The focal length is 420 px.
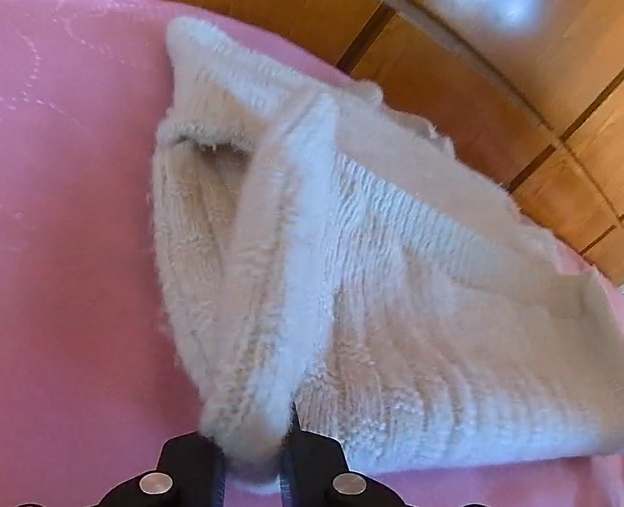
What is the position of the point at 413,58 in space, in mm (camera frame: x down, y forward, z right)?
(-249, 486, 135)

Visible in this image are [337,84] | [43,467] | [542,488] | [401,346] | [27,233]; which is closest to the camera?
[43,467]

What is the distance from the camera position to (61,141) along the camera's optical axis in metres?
0.176

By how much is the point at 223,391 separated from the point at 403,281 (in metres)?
0.150

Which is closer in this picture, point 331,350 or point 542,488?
point 331,350

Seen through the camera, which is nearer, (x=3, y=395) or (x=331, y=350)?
(x=3, y=395)

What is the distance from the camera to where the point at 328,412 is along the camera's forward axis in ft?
0.464

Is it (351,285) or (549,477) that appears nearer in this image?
(351,285)

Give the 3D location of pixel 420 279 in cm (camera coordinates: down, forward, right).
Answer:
(1.4, 24.0, 6.3)

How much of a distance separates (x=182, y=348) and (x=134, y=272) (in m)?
0.041

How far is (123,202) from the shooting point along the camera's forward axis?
0.177m

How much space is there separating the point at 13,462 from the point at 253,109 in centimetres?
20.6

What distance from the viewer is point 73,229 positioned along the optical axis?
153 millimetres

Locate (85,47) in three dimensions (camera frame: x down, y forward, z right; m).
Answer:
(-0.149, 0.236, -0.150)

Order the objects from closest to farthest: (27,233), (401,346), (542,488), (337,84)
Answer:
(27,233)
(401,346)
(542,488)
(337,84)

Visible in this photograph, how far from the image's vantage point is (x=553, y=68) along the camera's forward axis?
0.504m

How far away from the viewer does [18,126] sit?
0.165 meters

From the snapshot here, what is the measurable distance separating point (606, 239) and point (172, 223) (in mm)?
1058

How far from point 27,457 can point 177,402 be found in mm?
57

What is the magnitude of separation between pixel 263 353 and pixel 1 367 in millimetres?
87

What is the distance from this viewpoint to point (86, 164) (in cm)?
17.7

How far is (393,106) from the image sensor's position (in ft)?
1.758

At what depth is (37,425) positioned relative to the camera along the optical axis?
10.1cm
